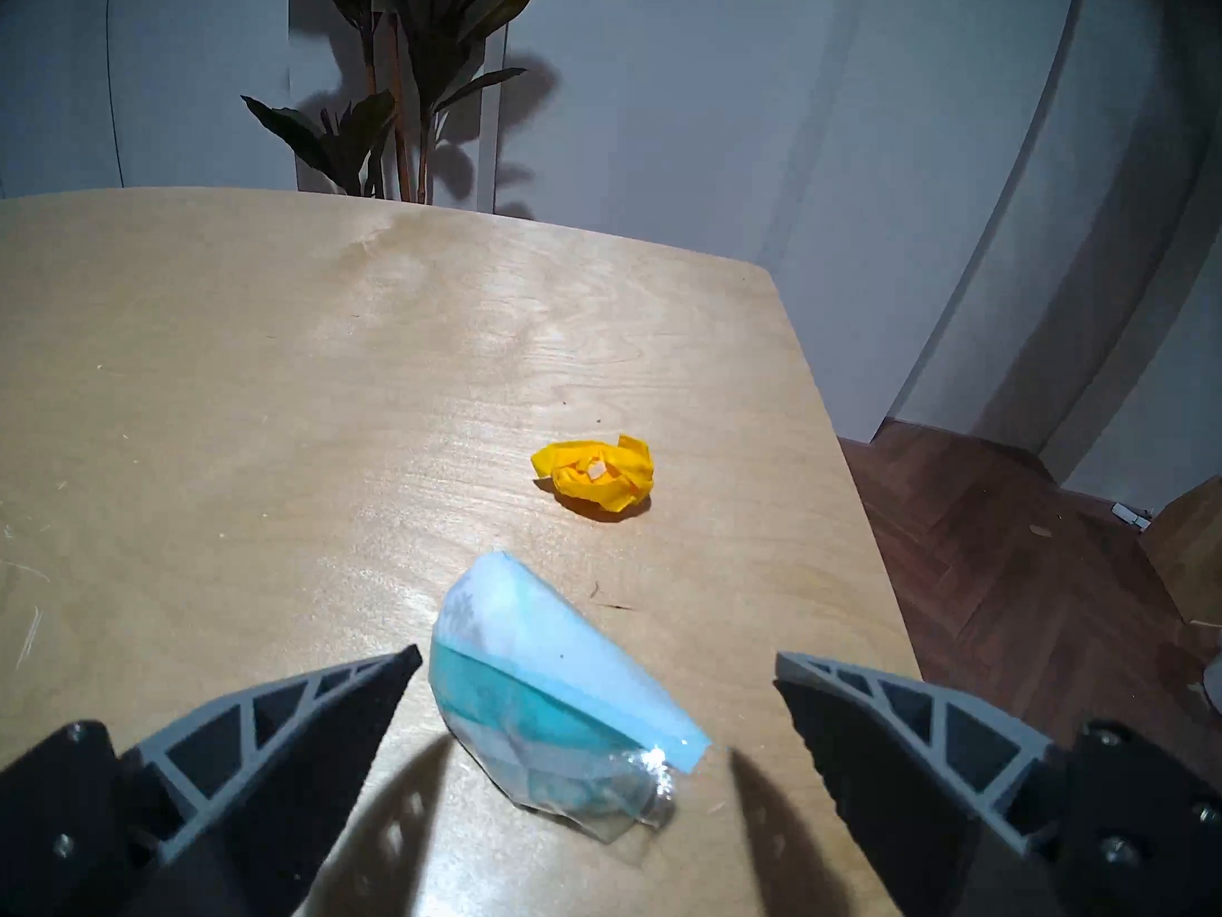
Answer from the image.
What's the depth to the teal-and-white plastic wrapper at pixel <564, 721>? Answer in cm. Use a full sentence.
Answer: The distance between the lens and the teal-and-white plastic wrapper at pixel <564, 721> is 11.8 centimeters.
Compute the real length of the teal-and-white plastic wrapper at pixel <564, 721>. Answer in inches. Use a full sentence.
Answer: End to end, the teal-and-white plastic wrapper at pixel <564, 721> spans about 3.4 inches.
